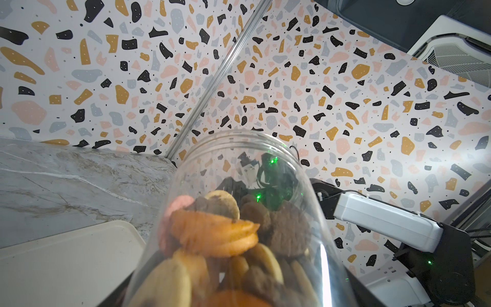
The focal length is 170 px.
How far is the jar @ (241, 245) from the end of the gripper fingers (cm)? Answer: about 4.5 centimeters
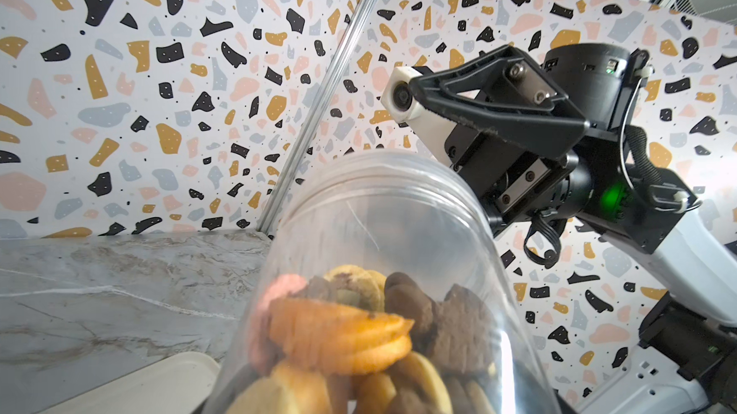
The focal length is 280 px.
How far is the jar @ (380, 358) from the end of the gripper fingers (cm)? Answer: about 4.9 centimeters
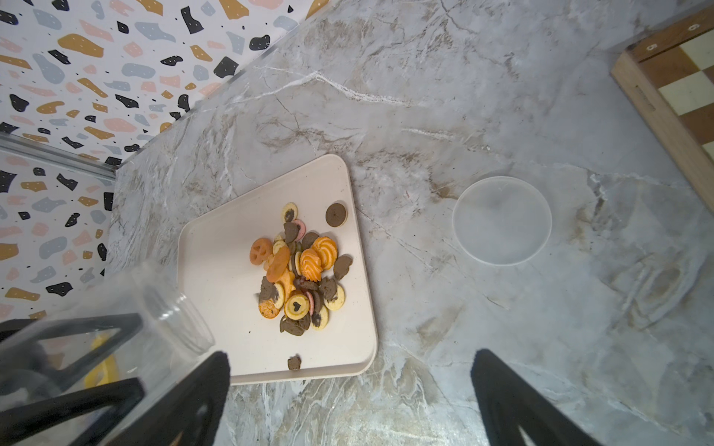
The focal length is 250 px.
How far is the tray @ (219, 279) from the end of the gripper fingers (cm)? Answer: about 40.6 centimeters
